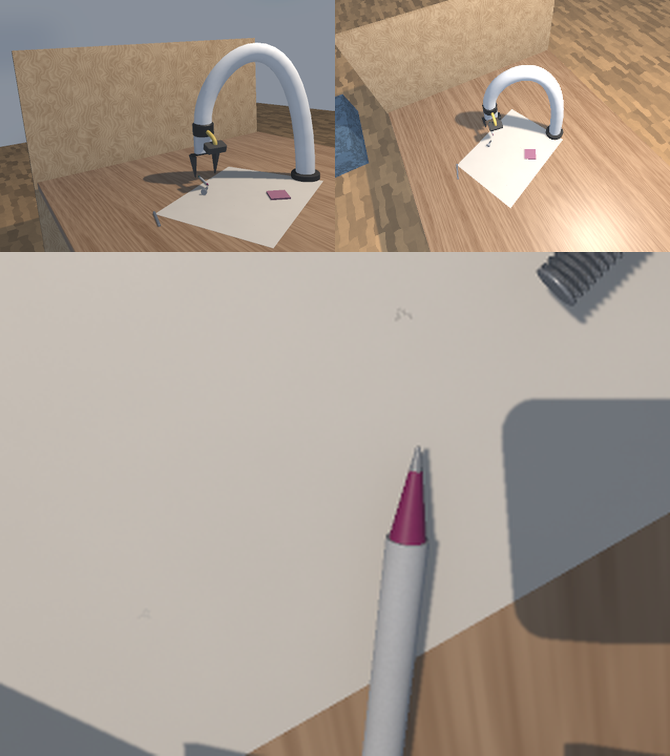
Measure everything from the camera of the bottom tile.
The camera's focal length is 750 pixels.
what's the real distance the pen near (388, 696) to the surface at (519, 340)
(Unit: mm) No need to be exact. Reply in plain English. -> It's about 66 mm.
How far away from the viewer does the pen near (388, 696) sit (mm)? No need to be exact. Reply in plain English. -> 135 mm from the camera.
Compute the depth difference, the surface at (158, 664) minus the surface at (137, 268). (Unit: mm) No need to be exact. Reply in plain English. -> Looks like 21 mm.
How far is the surface at (538, 507) from me, looking through this camera (mm)? No need to be exact. Reply in plain English. -> 133 mm, roughly.
what is distance of the surface at (519, 340) to the camera
(Unit: mm) No need to be exact. Reply in plain English. -> I'd say 124 mm.
Depth estimate for the surface at (625, 520), please. (Unit: mm) No need to be exact. Reply in plain English. -> The surface at (625, 520) sits about 133 mm away.
What distance separates the surface at (24, 490) from the camera (mm)? No need to be exact. Reply in plain English. -> Depth: 133 mm.
The surface at (161, 633) is how far from the camera (mm)? No need to be exact. Reply in plain English. -> Close to 141 mm.
